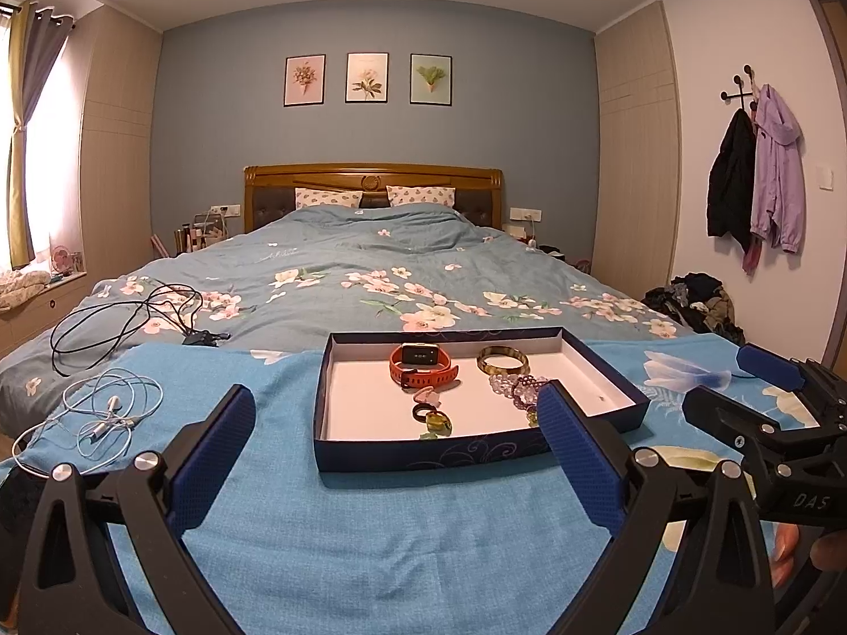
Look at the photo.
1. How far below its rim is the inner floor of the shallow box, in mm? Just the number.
29
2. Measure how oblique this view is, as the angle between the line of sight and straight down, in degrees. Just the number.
69
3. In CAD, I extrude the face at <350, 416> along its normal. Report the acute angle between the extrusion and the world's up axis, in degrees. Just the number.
1
